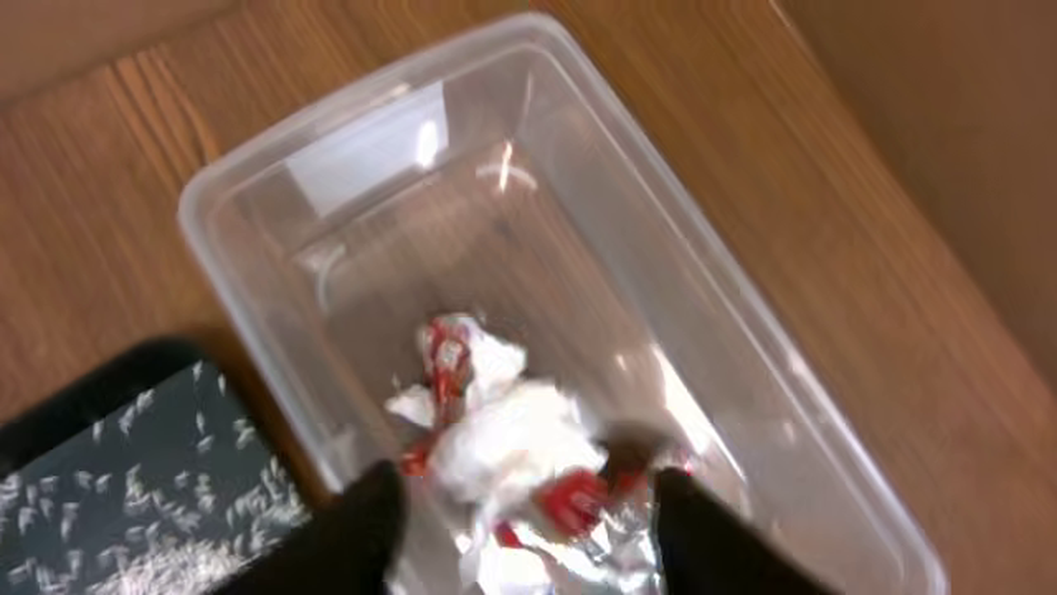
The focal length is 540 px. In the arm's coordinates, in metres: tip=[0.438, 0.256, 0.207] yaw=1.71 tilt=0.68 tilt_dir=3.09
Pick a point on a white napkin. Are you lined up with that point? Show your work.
White napkin: at (512, 438)
Going straight down, the gripper lands at: (474, 441)
Error right in the image ≈ 0.018 m
Error up in the image ≈ 0.001 m
Image right, in the arm's axes = (cos(yaw), sin(yaw)) = (cos(1.71), sin(1.71)) = (-0.139, 0.990)
Image up, in the arm's axes = (-sin(yaw), cos(yaw)) = (-0.990, -0.139)
Move = error right × image right + error up × image up = 0.018 × (-0.139, 0.990) + 0.001 × (-0.990, -0.139) = (-0.003, 0.018) m
New position = tip + move = (0.438, 0.256) + (-0.003, 0.018) = (0.435, 0.274) m
Distance to move = √((-0.003)² + 0.018²) = 0.018 m
Lined up (within 0.02 m)? 0.018 < 0.02, so yes
